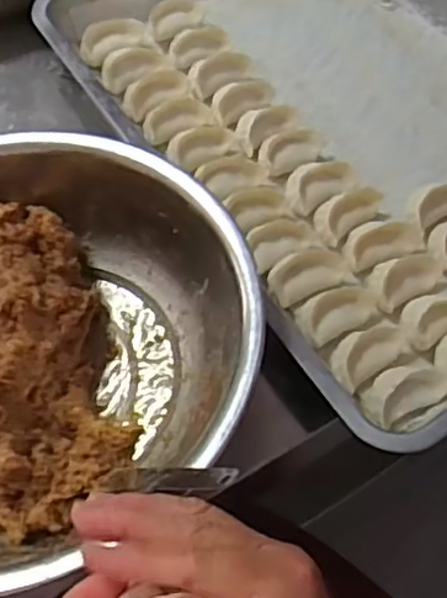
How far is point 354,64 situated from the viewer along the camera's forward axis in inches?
24.54

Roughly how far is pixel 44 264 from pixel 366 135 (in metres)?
0.281

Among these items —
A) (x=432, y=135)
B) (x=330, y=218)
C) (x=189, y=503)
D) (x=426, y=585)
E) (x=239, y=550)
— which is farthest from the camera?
(x=426, y=585)

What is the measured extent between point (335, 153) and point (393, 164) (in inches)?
1.92

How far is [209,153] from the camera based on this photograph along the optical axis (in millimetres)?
558

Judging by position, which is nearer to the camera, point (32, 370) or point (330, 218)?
point (32, 370)

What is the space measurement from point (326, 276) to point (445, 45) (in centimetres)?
27.4

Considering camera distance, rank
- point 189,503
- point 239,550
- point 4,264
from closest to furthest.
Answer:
point 239,550 < point 189,503 < point 4,264

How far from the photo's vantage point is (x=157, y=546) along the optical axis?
281mm

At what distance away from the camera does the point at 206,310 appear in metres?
0.472

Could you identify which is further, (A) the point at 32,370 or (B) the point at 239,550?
(A) the point at 32,370

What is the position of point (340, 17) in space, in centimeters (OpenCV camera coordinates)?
(10.8, -25.9, 64.5)

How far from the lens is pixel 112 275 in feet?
1.713

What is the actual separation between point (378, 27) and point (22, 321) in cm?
42.2

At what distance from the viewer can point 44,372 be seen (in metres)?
0.434

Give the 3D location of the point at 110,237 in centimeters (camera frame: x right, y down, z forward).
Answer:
(-7.9, -4.4, 51.9)

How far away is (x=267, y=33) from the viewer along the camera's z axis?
63.7 cm

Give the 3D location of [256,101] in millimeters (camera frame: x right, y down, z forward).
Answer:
(28, -161, 580)

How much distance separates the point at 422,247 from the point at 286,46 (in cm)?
24.0

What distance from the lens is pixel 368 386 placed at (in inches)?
18.01

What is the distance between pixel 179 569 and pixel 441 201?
353 millimetres

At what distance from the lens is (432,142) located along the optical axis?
0.576 meters

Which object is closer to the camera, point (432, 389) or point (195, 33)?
point (432, 389)
